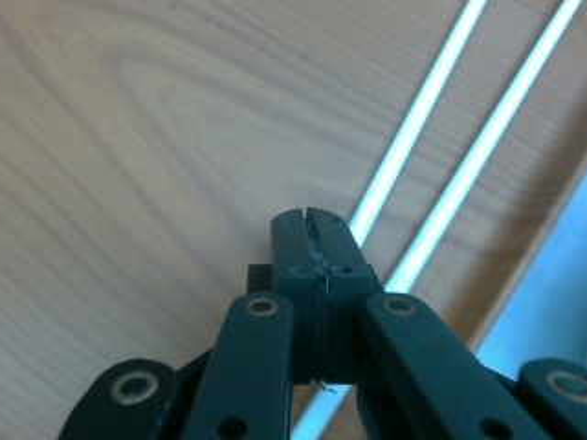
depth reading for point (x=376, y=206) (inches) = 4.7
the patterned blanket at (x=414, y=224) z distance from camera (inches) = patterned blanket not visible
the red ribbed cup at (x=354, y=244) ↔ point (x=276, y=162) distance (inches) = red ribbed cup not visible
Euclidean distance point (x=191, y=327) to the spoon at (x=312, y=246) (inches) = not in frame
pixel of the chopsticks = (x=430, y=98)
